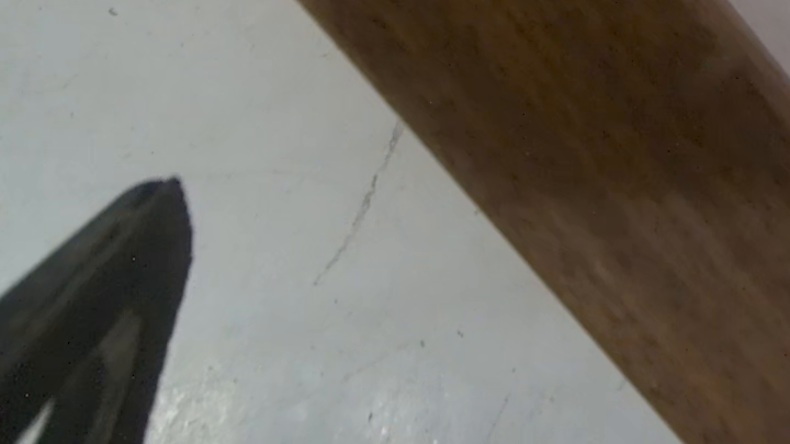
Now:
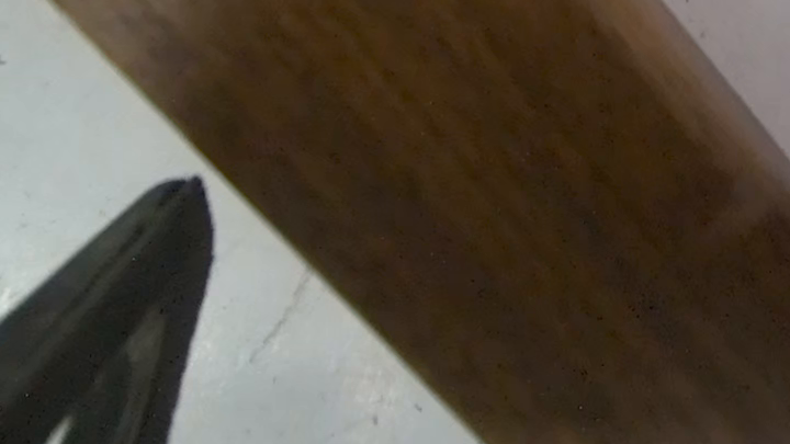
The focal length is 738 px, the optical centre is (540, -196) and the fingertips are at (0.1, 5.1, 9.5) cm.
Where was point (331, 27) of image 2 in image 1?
out of view
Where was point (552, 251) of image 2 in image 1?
[577, 91]
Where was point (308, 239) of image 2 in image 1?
[395, 83]
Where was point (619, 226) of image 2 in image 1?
[629, 71]
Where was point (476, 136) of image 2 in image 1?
out of view
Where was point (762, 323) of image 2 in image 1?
[737, 155]
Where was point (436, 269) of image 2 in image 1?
[488, 105]
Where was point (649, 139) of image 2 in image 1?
[650, 1]
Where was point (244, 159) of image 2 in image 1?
[348, 19]
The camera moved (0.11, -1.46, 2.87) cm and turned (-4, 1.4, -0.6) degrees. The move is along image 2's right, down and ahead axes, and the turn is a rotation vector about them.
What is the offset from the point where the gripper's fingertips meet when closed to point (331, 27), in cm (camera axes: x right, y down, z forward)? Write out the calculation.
In image 1: out of view, so can't triangulate
Depth by eye ≈ 7.6 cm
Right of the camera = (x − centre x) × depth / focal length = (331 − 540) × 7.6 / 738 = -2.2 cm
Down from the camera = (y − centre y) × depth / focal length = (27 − (-196)) × 7.6 / 738 = 2.3 cm
Offset = (right, down, depth) − fingertips = (-2.2, 2.3, 7.6) − (0.1, 5.1, 9.5) = (-2.3, -2.8, -1.9) cm
Would the fingertips close on that exact spot? no
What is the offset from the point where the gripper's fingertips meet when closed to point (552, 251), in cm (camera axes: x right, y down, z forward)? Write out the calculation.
In image 1: (577, 91)
Lens distortion: small
Without the rotation = (577, 91) rotated by (4, -1.4, 0.6) degrees = (556, 33)
Parallax in y = 33 − 251 = -218 px
Pixels from centre = 33 − (-196) = 229 px
Depth = (focal length × move down − pixels from centre × move ahead) / parallax = (738 × (-1.46) − 229 × 2.87) / (-218) = (-1077.48 − 657.23) / (-218) = -1734.71 / (-218) = 8.0 cm
Right of the camera ≈ 0.1 cm
Down from the camera ≈ 4.5 cm
Offset = (right, down, depth) − fingertips = (0.1, 4.5, 8.0) − (0.1, 5.1, 9.5) = (0.0, -0.6, -1.5) cm
Would the fingertips close on that exact spot? maybe
